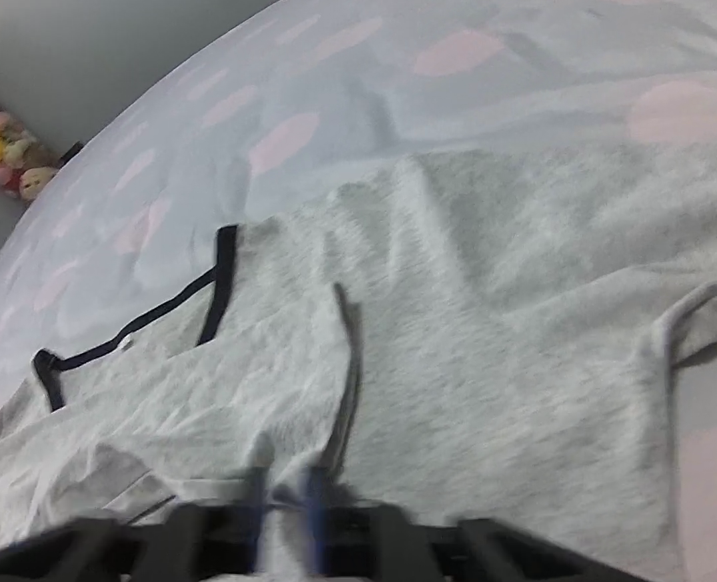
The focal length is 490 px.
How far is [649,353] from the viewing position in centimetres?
12.8

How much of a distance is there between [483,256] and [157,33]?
5.582 ft

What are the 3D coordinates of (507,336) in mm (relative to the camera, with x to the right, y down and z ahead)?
(50, 14, 159)

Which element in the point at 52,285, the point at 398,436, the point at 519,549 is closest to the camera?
the point at 519,549

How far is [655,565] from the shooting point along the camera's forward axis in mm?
91

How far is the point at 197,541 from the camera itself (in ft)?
0.235

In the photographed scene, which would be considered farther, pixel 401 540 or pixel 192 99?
pixel 192 99

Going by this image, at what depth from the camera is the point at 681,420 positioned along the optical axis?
0.369 feet

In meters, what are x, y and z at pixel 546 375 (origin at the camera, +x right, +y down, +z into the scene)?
(0.058, 0.024, 0.142)

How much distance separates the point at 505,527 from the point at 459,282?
11.3cm

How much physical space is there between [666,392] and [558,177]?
0.344 ft

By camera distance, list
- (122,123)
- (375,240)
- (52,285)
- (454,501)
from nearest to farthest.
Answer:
1. (454,501)
2. (375,240)
3. (52,285)
4. (122,123)

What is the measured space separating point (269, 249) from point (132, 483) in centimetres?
13.9

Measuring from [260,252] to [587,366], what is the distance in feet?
0.593

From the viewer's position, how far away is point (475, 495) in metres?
0.127

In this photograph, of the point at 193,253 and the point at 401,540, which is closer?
the point at 401,540

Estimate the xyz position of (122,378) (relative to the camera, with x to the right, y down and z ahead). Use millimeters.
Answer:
(-135, 48, 257)

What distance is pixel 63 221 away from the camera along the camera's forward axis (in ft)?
1.952

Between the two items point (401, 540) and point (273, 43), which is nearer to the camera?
point (401, 540)

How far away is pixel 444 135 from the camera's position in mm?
251

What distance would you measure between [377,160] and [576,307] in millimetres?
149

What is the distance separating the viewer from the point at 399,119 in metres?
0.283

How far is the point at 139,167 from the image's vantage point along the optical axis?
1.703ft
